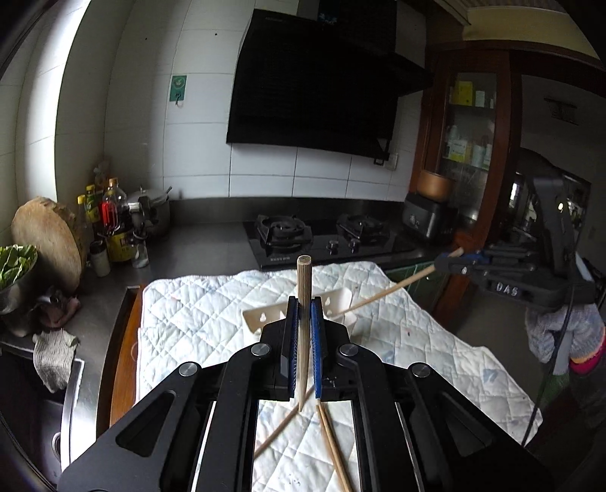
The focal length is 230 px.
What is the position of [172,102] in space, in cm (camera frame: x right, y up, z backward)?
(-59.5, 63.5, -77.7)

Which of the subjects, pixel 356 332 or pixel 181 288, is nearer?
pixel 356 332

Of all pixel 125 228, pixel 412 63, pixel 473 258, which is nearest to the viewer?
pixel 473 258

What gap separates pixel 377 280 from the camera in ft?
2.352

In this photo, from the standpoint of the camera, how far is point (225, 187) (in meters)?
1.057

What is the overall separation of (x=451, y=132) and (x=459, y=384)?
1.449 m

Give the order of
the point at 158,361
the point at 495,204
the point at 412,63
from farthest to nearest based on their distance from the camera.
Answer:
the point at 495,204, the point at 412,63, the point at 158,361

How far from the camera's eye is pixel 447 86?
3.458ft

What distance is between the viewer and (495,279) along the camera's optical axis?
0.144m

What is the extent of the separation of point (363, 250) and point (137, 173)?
3.593ft

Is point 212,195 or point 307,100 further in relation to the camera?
point 212,195

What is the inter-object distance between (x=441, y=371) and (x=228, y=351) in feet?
1.479

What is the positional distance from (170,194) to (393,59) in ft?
3.918

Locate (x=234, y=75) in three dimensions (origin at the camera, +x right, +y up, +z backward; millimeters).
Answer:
(-328, 779, -829)

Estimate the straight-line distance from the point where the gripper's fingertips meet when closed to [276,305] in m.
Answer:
0.236

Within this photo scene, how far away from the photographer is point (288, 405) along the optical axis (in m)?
0.319

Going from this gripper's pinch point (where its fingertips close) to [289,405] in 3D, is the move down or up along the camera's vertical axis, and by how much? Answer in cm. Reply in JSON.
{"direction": "down", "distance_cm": 23.1}

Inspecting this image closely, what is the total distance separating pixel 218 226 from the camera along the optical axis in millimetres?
1034

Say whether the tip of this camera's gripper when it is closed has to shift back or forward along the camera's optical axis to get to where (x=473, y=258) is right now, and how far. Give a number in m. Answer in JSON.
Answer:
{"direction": "forward", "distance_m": 0.061}

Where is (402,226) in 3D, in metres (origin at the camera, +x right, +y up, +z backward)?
(0.580, 0.109, -1.317)

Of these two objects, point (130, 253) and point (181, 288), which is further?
point (130, 253)

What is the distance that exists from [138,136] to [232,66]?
536 millimetres

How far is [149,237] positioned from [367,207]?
1.199m

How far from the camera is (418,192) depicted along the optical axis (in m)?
1.177

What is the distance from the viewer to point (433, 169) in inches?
51.80

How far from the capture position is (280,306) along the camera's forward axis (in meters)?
0.358

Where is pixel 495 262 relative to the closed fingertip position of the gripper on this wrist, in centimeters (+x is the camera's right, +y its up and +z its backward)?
(20.7, 1.5, -6.2)
